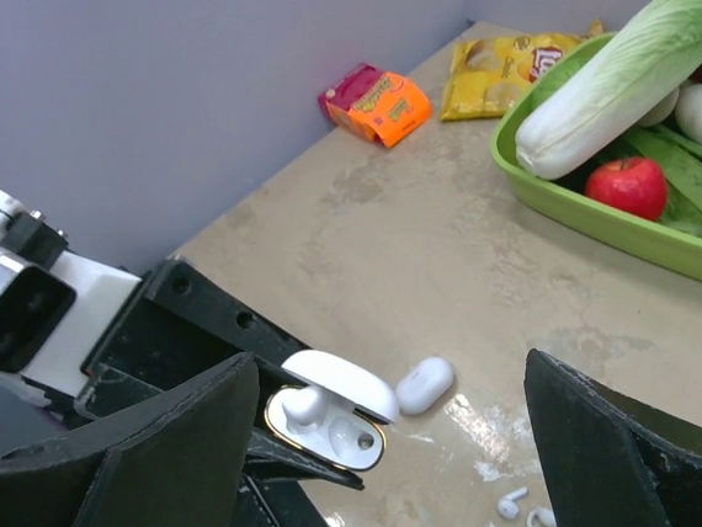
> do i go right to grab the case at 330,425? (Y/N)
N
> How far must the end effector move forward until its tips are level with the case at 330,425?
0.008m
